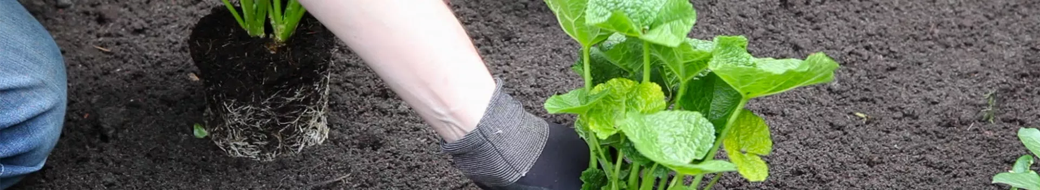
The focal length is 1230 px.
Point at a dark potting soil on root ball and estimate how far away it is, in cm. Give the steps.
Location: (262, 86)
Opposite edges: (197, 20), (319, 143)
Span in pixels = √((319 − 197)² + (143 − 20)²) = 173 px
True span ≈ 13.0 cm
Depth = focal length × true span ÷ span in pixels = 1230 × 13.0 ÷ 173 = 92.4 cm
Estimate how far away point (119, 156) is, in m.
1.014
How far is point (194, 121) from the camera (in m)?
1.035
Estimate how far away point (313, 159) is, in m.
1.024
